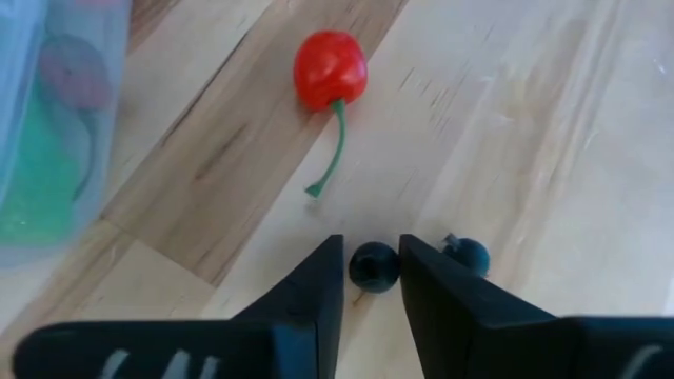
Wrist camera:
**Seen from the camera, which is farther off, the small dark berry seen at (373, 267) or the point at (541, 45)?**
the point at (541, 45)

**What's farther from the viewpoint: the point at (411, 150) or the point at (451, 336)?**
the point at (411, 150)

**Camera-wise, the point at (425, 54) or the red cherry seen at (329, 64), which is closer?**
the red cherry seen at (329, 64)

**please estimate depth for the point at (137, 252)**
0.105 m

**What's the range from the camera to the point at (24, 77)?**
0.085 m

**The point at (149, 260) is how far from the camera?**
0.105 m

